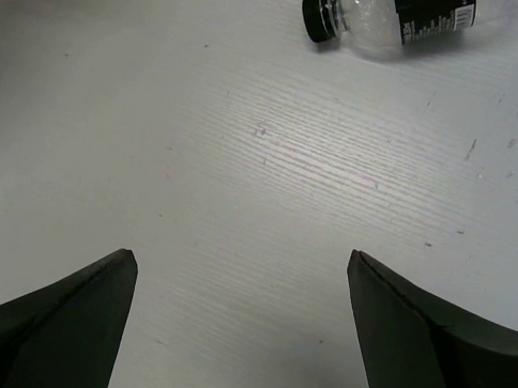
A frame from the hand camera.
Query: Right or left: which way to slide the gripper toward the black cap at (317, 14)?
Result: The black cap at (317, 14)? right.
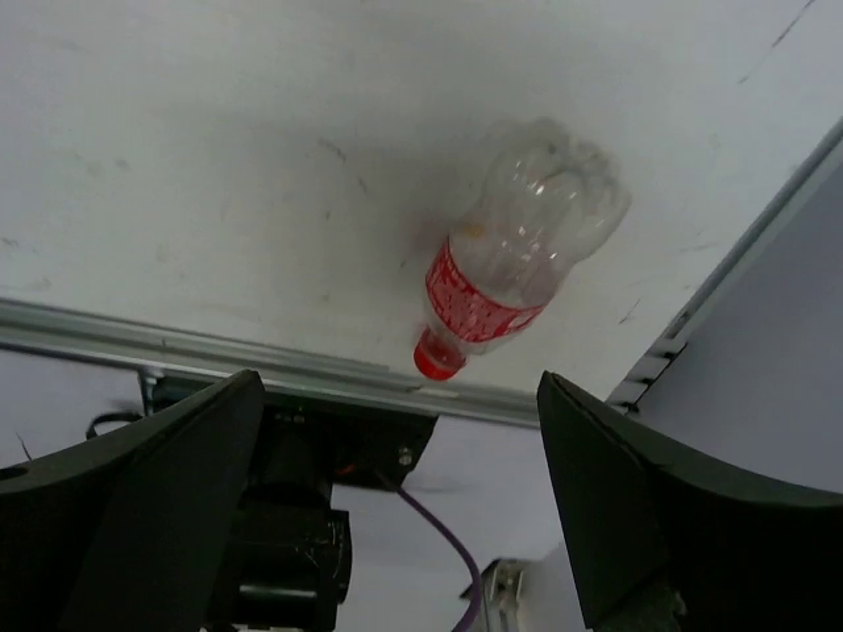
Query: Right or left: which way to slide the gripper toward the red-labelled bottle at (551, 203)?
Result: The red-labelled bottle at (551, 203)? right.
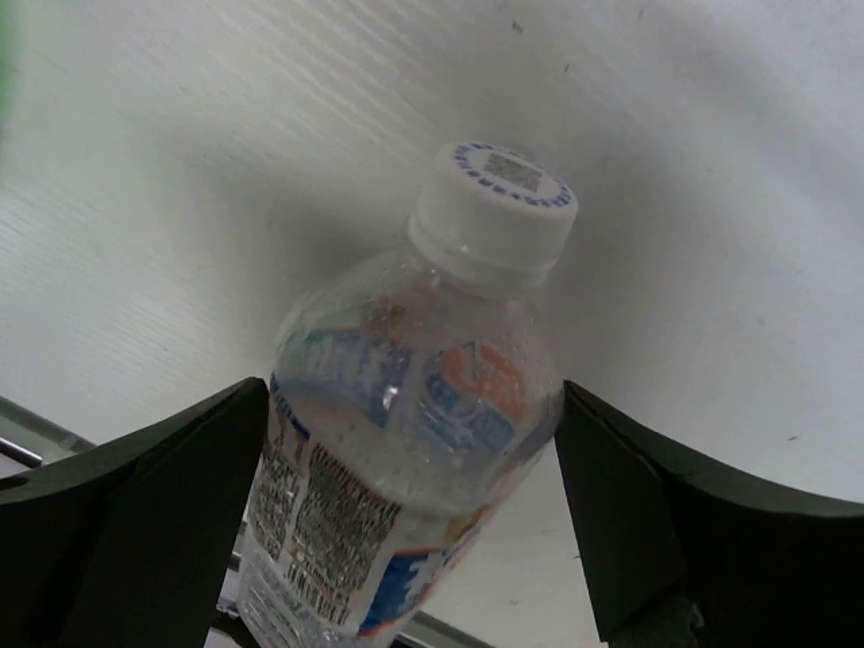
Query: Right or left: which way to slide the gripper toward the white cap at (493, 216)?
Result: The white cap at (493, 216)? right.
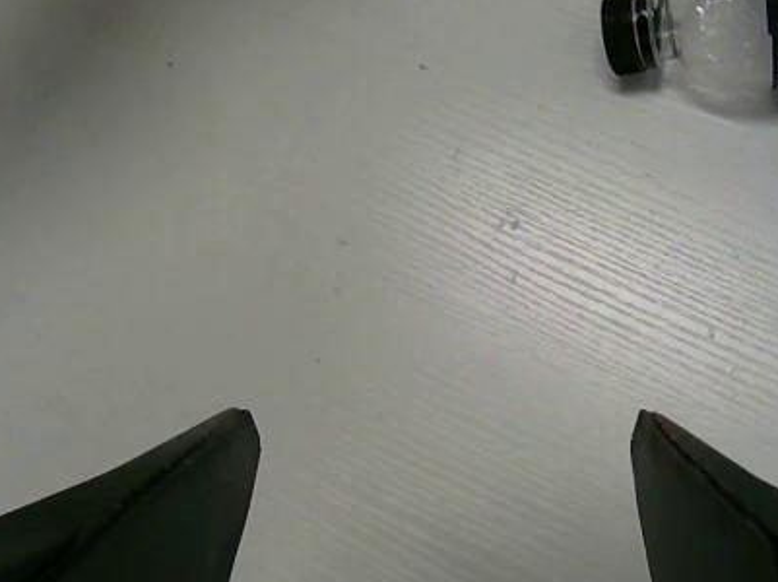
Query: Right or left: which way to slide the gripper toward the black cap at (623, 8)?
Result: The black cap at (623, 8)? right.
